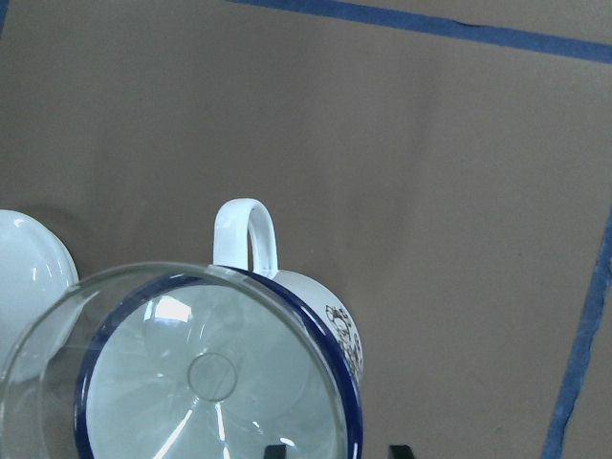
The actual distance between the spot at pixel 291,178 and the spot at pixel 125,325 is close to 12 centimetres.
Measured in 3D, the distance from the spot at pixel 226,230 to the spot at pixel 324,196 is 8 centimetres.
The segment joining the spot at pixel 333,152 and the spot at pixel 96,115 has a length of 15 centimetres.
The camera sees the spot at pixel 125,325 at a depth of 17 centimetres.
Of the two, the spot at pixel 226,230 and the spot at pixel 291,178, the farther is the spot at pixel 291,178.
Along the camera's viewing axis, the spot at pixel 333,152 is 25 centimetres out.
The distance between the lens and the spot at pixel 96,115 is 28 centimetres.
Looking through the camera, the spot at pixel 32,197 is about 29 centimetres away.
